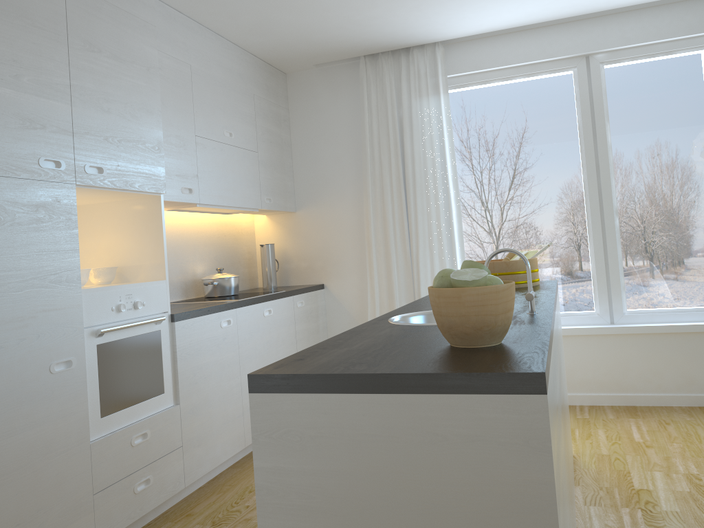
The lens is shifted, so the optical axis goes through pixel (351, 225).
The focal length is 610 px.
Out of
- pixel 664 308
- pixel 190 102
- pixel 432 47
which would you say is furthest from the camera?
pixel 432 47

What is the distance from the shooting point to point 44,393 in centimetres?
224

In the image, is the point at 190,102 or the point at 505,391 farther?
the point at 190,102

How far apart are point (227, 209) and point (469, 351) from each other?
302 cm

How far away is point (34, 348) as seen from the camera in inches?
87.3

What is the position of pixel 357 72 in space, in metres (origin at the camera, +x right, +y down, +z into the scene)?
(0.05, -1.22, 4.84)

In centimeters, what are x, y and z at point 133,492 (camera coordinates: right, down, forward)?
(-95, 116, 264)

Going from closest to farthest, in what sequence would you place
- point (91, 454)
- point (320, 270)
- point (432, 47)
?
point (91, 454)
point (432, 47)
point (320, 270)

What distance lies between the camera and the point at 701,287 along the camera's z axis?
4.11 m

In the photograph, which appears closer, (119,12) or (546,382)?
(546,382)

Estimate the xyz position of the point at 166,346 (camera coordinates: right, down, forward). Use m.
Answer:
(-0.91, 0.59, 2.97)

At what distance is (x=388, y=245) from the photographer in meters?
4.64

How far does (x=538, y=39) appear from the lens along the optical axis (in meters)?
4.39

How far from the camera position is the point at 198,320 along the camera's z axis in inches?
126

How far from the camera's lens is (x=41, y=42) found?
2.37 metres

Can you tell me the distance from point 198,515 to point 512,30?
3728 millimetres

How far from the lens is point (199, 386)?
10.4ft

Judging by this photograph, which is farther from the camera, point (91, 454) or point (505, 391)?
point (91, 454)

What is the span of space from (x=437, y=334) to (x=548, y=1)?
305cm

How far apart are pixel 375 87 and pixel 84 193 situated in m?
2.62

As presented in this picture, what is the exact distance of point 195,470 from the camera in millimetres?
3075

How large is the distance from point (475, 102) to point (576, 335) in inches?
73.1

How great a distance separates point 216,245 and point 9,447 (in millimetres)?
2529
